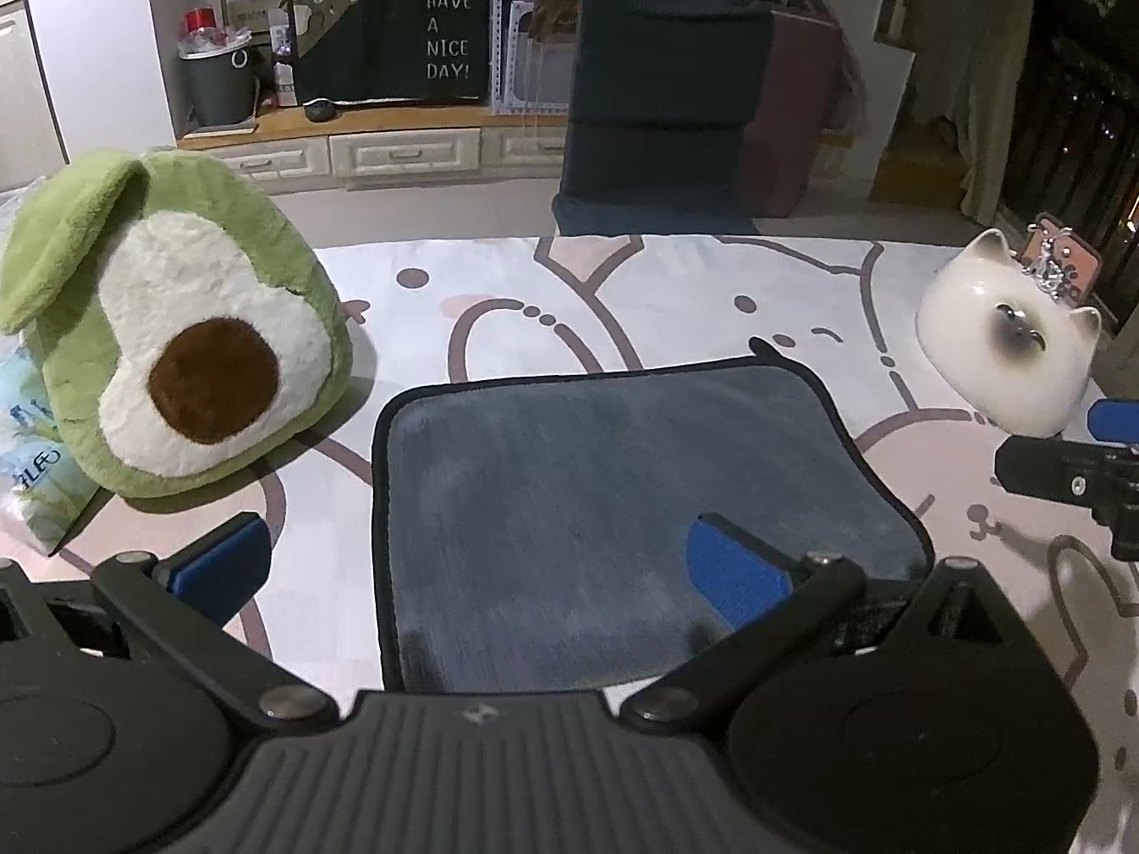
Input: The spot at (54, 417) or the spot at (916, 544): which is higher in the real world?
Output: spot at (54, 417)
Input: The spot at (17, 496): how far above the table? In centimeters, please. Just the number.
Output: 5.3
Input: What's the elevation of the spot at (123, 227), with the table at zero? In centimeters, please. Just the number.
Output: 14.3
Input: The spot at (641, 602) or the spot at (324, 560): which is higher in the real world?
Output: spot at (641, 602)
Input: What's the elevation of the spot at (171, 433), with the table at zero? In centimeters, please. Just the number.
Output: 5.9
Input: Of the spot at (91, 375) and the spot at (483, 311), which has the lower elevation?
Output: spot at (483, 311)
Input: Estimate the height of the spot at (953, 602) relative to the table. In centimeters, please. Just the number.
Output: 22.1
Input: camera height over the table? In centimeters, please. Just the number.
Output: 29.8
